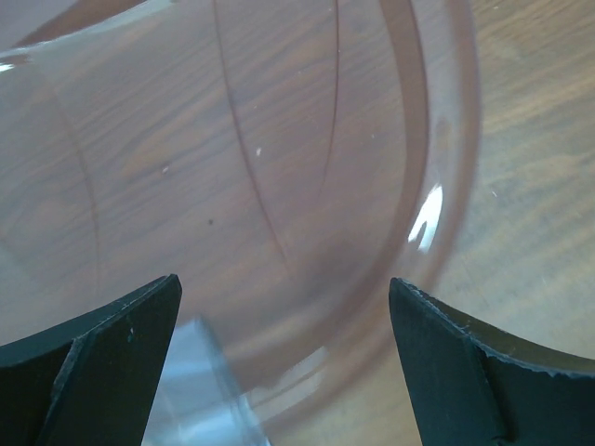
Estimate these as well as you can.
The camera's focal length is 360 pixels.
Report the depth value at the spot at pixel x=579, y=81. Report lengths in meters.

0.245m

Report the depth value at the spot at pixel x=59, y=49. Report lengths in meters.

0.319m

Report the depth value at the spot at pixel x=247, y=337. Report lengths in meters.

0.277m

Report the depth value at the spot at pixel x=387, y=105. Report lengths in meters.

0.267m

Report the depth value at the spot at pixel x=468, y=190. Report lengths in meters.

0.255m

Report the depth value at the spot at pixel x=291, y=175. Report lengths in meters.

0.277m

